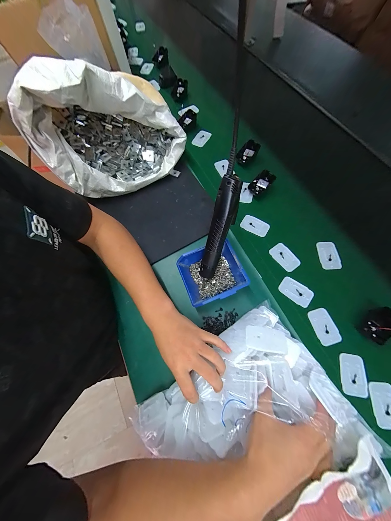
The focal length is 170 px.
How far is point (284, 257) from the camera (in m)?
0.411
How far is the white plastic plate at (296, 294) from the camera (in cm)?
38.2
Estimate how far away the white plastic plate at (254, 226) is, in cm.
44.7
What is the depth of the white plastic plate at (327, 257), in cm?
40.9
